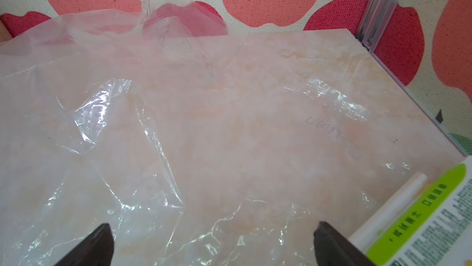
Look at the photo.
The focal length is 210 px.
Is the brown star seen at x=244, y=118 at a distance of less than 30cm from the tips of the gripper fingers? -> Brown star not visible.
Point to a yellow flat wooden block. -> Can't see any yellow flat wooden block.
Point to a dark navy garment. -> Not in view.
